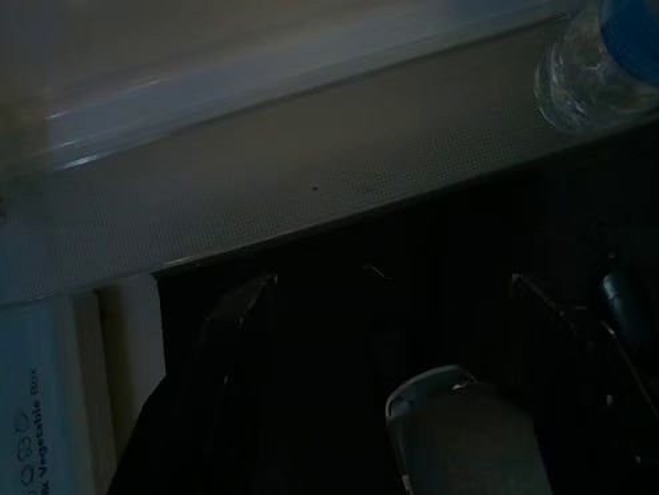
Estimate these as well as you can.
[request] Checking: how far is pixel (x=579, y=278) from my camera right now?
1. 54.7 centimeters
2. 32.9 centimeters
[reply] 1
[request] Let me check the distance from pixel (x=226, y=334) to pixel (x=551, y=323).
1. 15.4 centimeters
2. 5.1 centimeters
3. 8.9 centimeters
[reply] 2
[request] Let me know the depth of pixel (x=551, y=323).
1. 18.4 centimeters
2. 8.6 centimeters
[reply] 2
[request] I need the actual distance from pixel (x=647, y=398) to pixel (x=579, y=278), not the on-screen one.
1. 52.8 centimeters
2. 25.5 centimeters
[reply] 1
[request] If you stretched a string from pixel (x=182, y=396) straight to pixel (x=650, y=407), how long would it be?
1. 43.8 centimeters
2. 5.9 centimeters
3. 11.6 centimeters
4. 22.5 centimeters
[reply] 2
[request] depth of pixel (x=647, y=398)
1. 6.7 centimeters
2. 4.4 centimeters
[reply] 1
